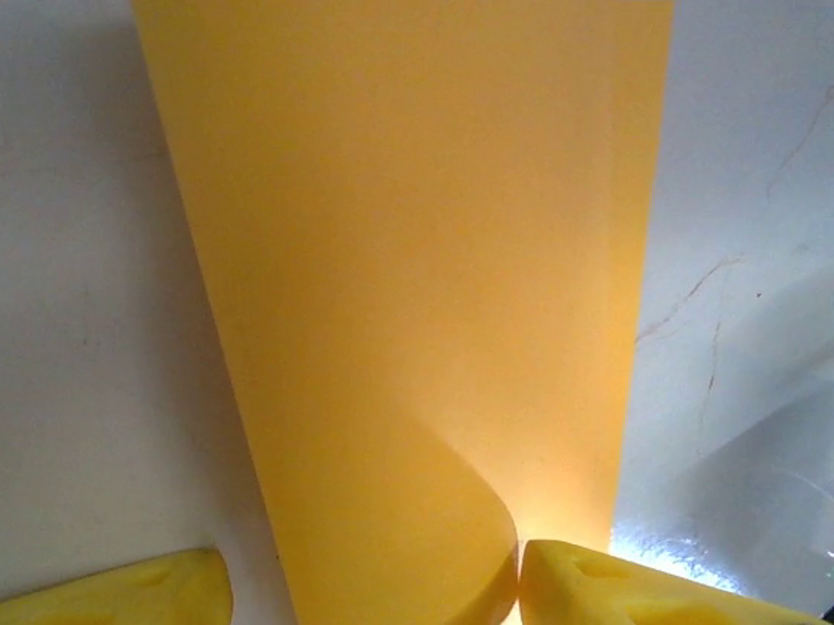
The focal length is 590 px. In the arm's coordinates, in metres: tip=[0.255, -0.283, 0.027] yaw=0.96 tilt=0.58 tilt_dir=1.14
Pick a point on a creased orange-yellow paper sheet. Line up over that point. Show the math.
Creased orange-yellow paper sheet: pixel (414, 173)
Going straight down, the gripper lands at: (336, 539)
Offset right in the image ≈ 0.016 m
Offset up in the image ≈ 0.060 m
Image right, in the arm's axes = (cos(yaw), sin(yaw)) = (cos(0.96), sin(0.96)) = (0.574, 0.819)
Image up, in the arm's axes = (-sin(yaw), cos(yaw)) = (-0.819, 0.574)
Move = offset right × image right + offset up × image up = 0.016 × (0.574, 0.819) + 0.060 × (-0.819, 0.574) = (-0.040, 0.048) m
Target = tip + move = (0.255, -0.283) + (-0.040, 0.048) = (0.215, -0.235) m
Distance to move = √((-0.040)² + 0.048²) = 0.062 m
Lined up before moving (within 0.02 m)? 0.062 ≥ 0.02, so no
